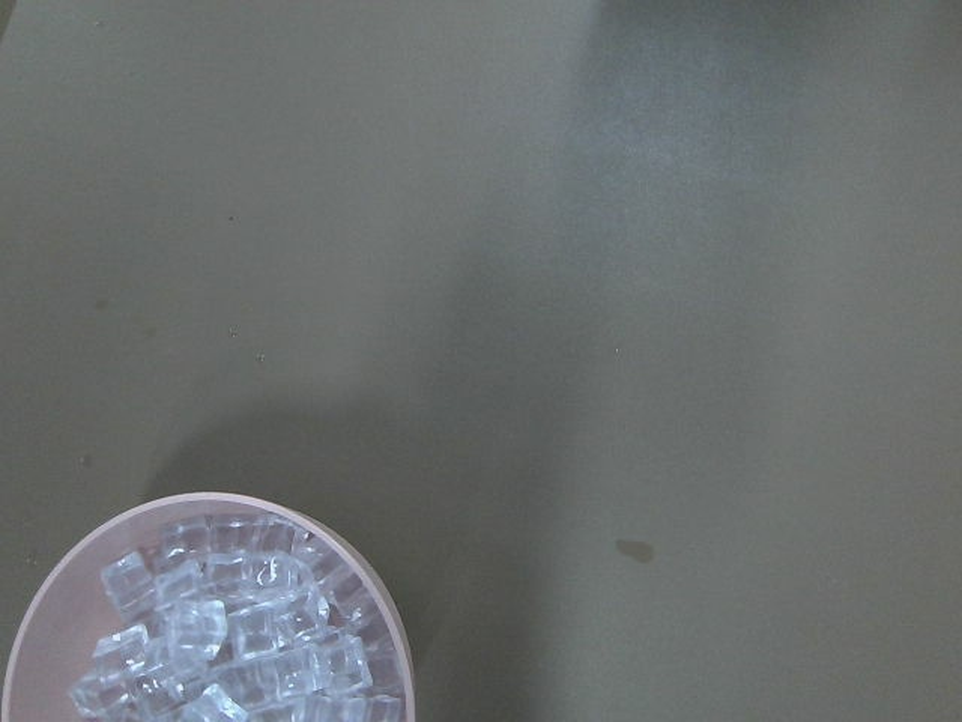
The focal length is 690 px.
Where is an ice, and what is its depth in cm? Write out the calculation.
Pixel: (128, 582)
Opposite edges: (117, 561), (143, 613)
Apparent size = sqrt((143 - 117)^2 + (613 - 561)^2) = 58 px
True size: about 3.1 cm
Depth = focal length * true size / apparent size = 690 * 3.1 / 58 = 36.9 cm
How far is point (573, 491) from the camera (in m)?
0.408
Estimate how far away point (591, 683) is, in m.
0.394
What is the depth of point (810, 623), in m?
0.385
